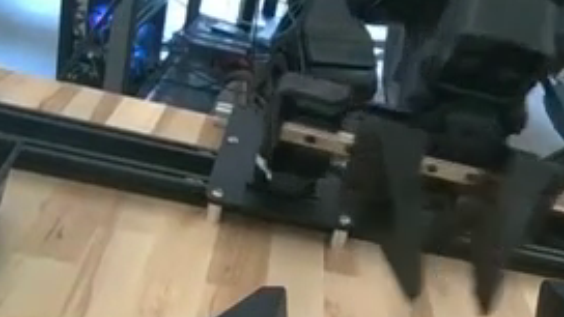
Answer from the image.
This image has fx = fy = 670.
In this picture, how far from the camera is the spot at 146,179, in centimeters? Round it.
Approx. 57 cm
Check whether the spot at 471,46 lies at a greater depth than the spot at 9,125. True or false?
False
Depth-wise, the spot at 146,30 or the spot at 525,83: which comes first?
The spot at 525,83
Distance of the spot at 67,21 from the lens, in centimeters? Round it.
Approx. 242 cm
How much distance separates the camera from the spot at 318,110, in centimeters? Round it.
Approx. 33 cm
